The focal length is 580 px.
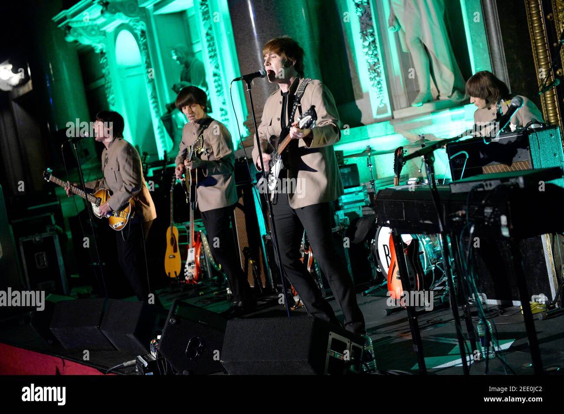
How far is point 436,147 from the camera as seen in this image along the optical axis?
8.51 ft

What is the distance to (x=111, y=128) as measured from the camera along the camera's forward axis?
5320mm

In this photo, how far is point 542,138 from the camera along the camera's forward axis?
3842 millimetres

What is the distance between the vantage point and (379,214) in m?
3.03

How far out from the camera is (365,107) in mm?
7160

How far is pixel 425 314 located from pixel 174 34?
24.3 feet

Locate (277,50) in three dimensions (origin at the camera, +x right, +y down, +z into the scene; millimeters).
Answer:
(-26, -1002, 3715)

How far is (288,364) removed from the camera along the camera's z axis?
2783 millimetres

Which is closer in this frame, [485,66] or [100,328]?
[100,328]

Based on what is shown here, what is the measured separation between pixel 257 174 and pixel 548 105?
2.93 m

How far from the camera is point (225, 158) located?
17.3ft

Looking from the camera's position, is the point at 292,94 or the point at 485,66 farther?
the point at 485,66

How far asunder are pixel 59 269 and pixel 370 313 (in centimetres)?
499

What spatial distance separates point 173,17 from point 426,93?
5452 mm

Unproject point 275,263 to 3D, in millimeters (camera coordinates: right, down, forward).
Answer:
(-66, 591, 6070)

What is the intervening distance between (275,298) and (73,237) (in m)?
4.27

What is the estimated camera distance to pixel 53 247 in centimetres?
802

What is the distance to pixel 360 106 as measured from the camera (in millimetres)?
7215

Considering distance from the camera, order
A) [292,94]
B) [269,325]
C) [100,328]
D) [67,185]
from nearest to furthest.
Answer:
[269,325], [292,94], [100,328], [67,185]

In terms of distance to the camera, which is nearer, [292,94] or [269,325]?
[269,325]

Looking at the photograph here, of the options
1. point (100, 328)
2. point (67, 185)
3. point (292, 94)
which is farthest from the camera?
point (67, 185)

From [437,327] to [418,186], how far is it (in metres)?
1.47

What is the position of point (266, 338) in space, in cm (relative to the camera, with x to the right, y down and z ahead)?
(-8, 66, 292)
